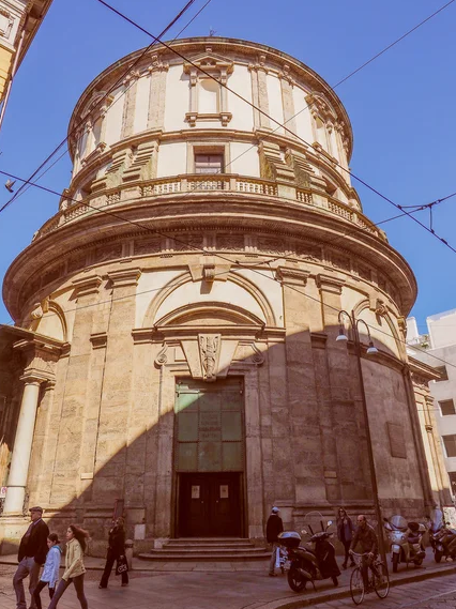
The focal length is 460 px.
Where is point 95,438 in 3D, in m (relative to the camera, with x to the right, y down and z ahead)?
(-3.97, 4.02, 13.86)

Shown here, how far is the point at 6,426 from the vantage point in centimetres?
1737

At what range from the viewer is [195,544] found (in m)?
12.1

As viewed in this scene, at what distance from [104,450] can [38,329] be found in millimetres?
6318

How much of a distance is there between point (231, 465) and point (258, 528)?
1862 mm

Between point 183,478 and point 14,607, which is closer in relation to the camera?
point 14,607

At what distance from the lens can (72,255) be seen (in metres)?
17.4

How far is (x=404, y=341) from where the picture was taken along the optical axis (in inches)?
809

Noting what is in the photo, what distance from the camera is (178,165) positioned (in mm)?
19303

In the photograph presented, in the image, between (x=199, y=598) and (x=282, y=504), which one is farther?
(x=282, y=504)

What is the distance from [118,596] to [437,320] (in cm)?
4667

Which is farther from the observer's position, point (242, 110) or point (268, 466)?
point (242, 110)

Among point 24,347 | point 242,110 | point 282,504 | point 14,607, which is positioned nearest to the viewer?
point 14,607

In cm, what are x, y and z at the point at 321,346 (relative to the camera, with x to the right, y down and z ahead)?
(312, 139, 1542)

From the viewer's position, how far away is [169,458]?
1333cm

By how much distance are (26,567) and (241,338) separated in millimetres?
9058

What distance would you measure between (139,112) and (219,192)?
7.91 metres

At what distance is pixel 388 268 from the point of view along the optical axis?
1911 centimetres

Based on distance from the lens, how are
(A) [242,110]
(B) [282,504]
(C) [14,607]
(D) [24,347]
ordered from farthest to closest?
(A) [242,110]
(D) [24,347]
(B) [282,504]
(C) [14,607]

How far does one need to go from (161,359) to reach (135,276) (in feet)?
10.0

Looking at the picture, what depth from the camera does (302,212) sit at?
637 inches

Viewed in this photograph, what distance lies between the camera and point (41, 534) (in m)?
7.06

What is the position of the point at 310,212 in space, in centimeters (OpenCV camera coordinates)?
(289, -321, 1622)
